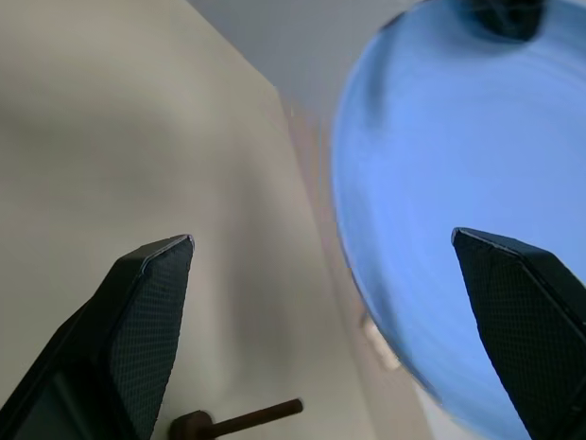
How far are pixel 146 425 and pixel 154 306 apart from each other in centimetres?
2.2

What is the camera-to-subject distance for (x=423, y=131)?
170 millimetres

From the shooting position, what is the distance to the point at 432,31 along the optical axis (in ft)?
0.578

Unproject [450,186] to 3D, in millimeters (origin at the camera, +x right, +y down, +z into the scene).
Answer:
(69, -14, 164)

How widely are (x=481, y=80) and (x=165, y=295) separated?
183mm

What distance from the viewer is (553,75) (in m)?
0.192

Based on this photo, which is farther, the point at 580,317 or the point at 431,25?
the point at 431,25

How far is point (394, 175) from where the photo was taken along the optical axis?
15.6 centimetres

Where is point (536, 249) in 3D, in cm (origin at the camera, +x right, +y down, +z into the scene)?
(5.1, 0.6, 7.8)

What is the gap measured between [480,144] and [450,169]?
0.080ft

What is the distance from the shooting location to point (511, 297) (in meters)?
0.077

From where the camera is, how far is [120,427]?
0.062 metres

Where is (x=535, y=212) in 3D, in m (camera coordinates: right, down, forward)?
(0.110, -0.003, 0.170)

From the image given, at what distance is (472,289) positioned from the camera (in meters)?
0.094

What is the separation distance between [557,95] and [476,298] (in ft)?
0.518

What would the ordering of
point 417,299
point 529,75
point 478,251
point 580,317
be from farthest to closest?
point 529,75 → point 417,299 → point 478,251 → point 580,317

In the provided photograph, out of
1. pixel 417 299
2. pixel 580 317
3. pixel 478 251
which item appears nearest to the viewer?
pixel 580 317

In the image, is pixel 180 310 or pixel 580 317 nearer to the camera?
pixel 580 317

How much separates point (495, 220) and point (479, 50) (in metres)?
0.088

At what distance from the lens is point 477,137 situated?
0.581 ft

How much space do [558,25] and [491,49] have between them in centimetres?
3.8

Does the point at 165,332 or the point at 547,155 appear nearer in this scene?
the point at 165,332

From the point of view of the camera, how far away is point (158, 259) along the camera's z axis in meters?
0.078
